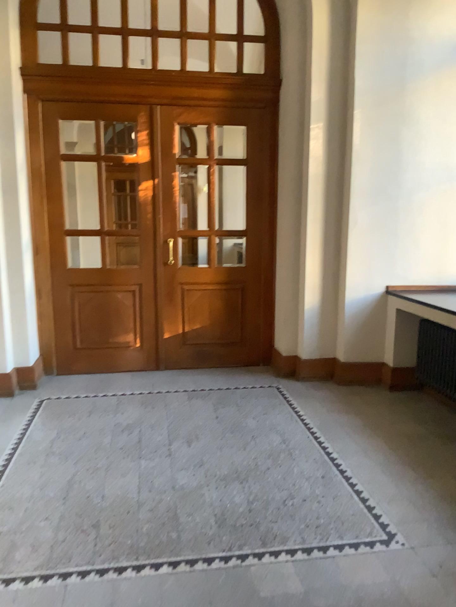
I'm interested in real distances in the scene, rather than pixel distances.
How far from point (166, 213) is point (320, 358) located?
2072mm

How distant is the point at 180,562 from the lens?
2.31 meters

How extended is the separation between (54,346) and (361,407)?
293 centimetres

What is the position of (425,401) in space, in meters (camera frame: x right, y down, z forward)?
(1.71, 0.90, 4.36)

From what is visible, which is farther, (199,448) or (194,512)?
(199,448)

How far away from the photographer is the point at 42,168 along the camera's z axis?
4.73 m

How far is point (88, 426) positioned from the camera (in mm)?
3787

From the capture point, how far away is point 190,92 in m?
4.80

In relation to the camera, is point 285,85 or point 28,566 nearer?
point 28,566

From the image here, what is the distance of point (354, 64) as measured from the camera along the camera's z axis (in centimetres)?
440

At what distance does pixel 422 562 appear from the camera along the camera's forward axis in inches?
91.7

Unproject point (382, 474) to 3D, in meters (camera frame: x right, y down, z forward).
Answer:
(0.96, 1.10, 3.12)

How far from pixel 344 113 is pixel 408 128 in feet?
1.88

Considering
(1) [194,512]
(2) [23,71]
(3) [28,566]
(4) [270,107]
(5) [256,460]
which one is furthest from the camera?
(4) [270,107]

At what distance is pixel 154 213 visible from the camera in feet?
16.3

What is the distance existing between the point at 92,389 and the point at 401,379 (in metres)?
2.83

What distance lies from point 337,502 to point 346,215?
2.68m

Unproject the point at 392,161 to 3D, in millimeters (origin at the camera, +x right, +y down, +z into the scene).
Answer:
(1466, -1208, 4500)

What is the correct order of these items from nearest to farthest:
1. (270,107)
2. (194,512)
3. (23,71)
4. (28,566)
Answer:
(28,566), (194,512), (23,71), (270,107)

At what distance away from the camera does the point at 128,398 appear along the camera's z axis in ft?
14.5

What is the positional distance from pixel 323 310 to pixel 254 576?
117 inches

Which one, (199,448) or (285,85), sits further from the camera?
(285,85)

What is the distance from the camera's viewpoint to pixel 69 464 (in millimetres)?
3207
